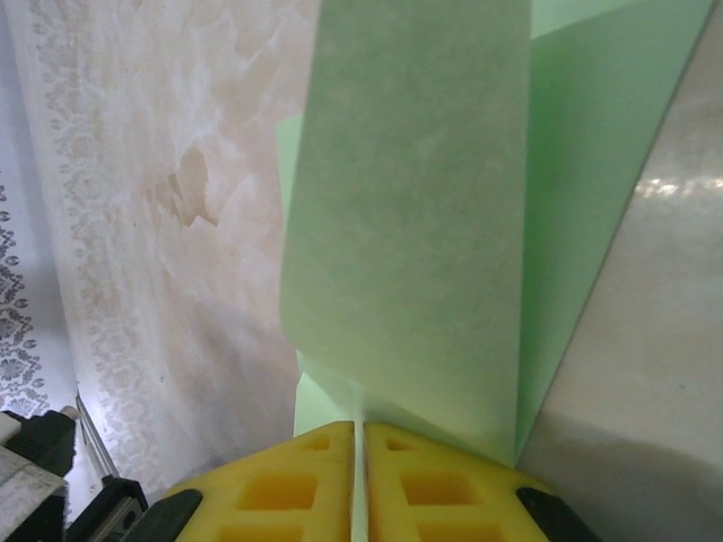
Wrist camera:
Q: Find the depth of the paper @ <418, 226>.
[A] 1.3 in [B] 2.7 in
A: [B]
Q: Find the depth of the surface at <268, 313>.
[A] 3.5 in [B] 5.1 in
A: [B]
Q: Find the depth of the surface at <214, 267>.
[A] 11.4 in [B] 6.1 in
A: [B]
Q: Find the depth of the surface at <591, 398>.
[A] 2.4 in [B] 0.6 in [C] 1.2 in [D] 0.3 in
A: [A]
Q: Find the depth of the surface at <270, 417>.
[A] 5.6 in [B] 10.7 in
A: [A]
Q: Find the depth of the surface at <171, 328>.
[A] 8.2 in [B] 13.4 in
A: [A]
